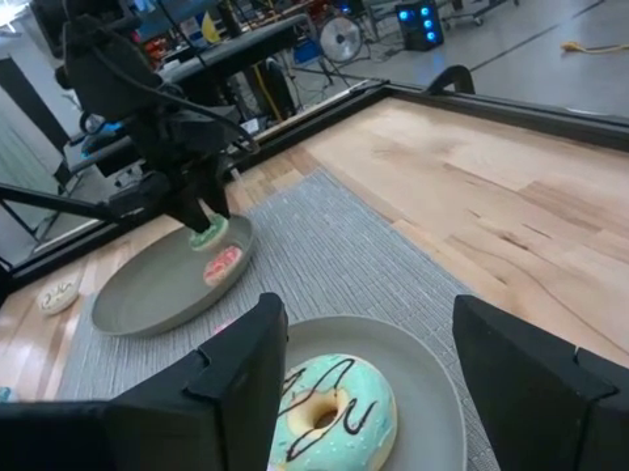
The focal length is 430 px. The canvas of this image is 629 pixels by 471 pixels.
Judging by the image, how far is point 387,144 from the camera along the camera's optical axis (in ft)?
1.930

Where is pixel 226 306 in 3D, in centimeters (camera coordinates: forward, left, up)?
(41.3, 8.5, -6.9)

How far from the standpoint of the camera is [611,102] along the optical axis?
2.126 meters

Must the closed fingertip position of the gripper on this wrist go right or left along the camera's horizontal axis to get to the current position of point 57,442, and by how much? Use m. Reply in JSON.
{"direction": "left", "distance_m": 0.036}

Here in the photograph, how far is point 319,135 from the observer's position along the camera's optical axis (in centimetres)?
74.0

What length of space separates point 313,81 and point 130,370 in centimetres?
448.1

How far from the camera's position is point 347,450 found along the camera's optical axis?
211mm

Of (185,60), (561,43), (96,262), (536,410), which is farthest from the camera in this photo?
(561,43)

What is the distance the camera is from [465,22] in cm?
446.3

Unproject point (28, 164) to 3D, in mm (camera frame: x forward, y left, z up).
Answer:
(4296, 2844, 708)

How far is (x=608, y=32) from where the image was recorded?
2874 millimetres

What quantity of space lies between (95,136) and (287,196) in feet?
2.885

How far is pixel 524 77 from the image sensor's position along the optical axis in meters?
2.778

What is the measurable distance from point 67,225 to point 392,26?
4.054 metres

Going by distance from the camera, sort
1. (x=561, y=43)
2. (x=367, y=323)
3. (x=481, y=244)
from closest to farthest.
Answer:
(x=367, y=323) → (x=481, y=244) → (x=561, y=43)

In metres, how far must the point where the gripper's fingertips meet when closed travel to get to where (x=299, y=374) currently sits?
0.170

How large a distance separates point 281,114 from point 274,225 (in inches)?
58.32

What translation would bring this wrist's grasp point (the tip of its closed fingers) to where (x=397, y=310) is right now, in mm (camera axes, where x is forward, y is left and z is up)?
(213, -49, -38)

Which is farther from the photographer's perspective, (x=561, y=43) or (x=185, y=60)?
(x=561, y=43)

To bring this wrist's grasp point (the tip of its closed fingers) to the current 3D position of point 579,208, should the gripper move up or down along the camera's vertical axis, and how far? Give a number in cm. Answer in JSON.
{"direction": "up", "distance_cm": 4.1}

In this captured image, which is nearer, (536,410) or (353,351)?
(536,410)

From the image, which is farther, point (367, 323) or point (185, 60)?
point (185, 60)

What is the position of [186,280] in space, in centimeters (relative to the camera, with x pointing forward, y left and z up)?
(47.8, 14.2, -5.1)

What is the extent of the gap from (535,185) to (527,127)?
122mm

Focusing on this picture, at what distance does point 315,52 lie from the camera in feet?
15.550

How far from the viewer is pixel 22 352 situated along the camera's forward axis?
20.09 inches

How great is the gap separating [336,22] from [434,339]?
4.998m
